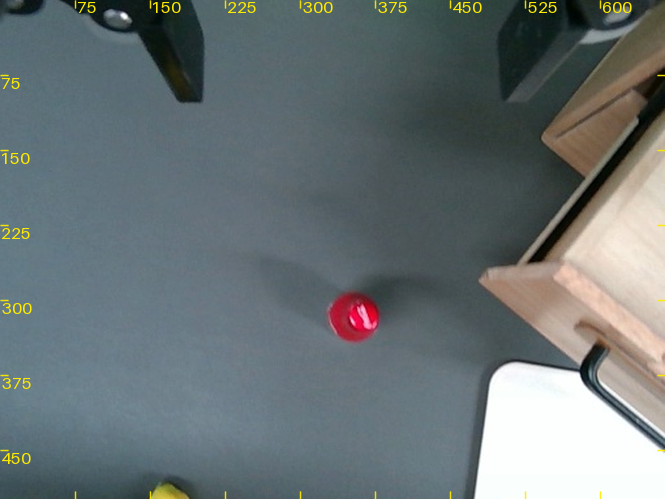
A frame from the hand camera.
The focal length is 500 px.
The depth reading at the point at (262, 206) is 65.1 centimetres.
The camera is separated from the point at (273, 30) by 69.0 centimetres.
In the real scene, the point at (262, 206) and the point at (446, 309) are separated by 27.0 centimetres, point to point.
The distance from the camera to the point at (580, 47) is 70.5 centimetres.
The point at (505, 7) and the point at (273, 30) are 32.5 centimetres apart.
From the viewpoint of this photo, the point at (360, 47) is 69.1 centimetres away.
